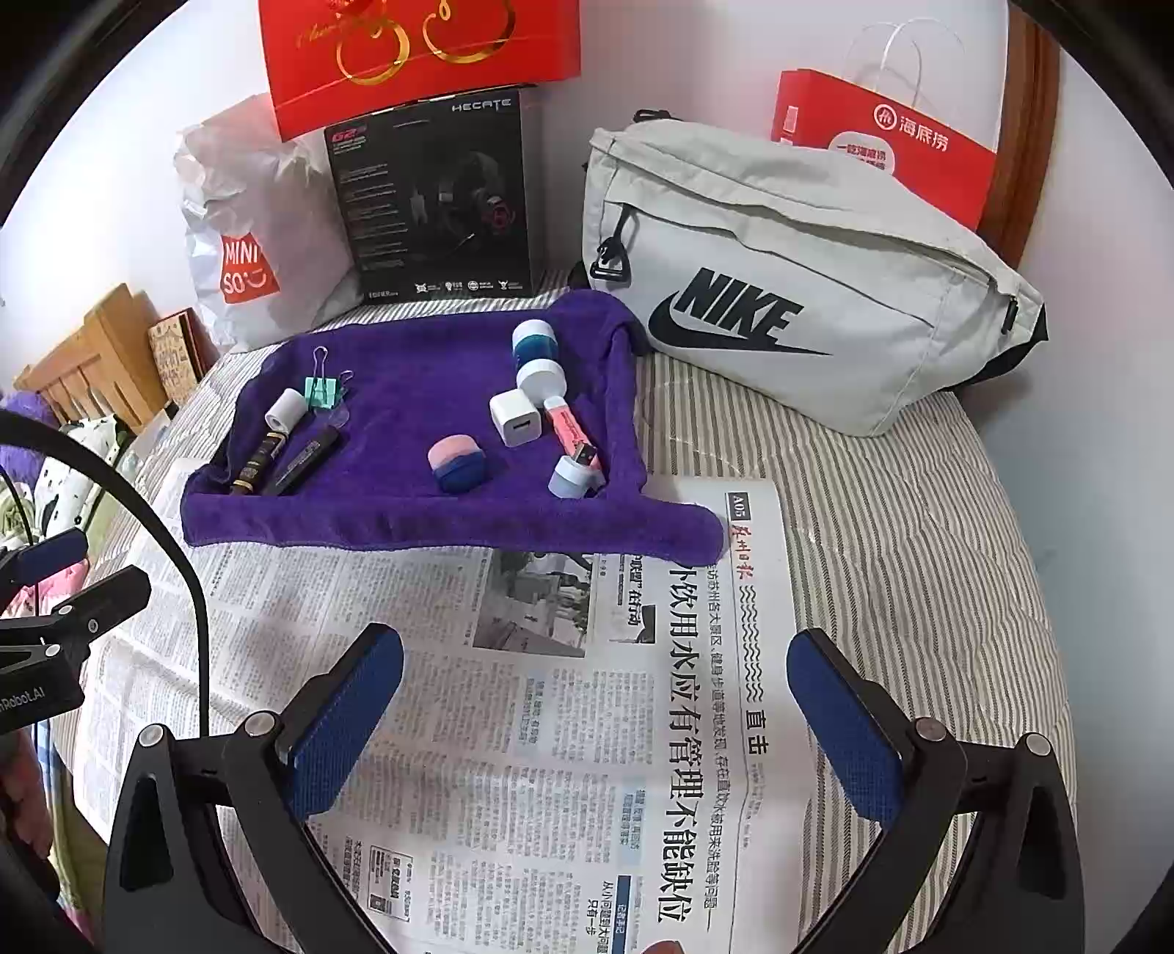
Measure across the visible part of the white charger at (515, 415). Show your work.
True size ≈ 3.8 cm
Endpoints: (506, 392), (527, 442)
Apparent size = √((527 - 506)² + (442 - 392)²) = 54 px
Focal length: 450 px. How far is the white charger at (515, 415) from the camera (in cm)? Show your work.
Depth = focal length · true size / apparent size = 450 · 3.8 / 54 = 31.7 cm
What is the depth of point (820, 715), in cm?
8.4
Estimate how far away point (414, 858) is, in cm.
15.1
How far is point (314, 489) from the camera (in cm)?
28.4
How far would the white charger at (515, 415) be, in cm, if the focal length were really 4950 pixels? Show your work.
Depth = focal length · true size / apparent size = 4950 · 3.8 / 54 = 348.3 cm
